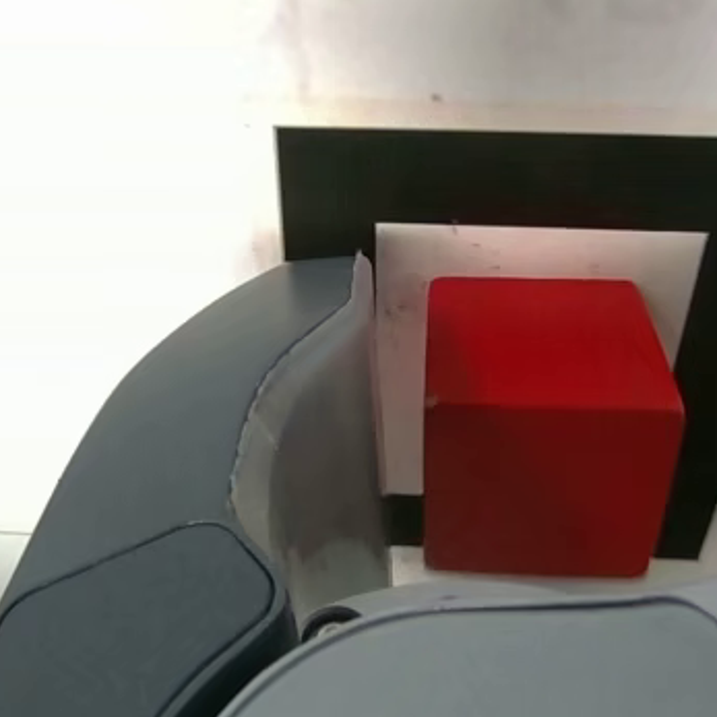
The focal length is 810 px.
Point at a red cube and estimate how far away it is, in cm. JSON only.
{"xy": [554, 412], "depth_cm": 12.6}
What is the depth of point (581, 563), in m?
0.139
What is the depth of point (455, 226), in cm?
15.1
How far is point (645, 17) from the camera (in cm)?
12.8
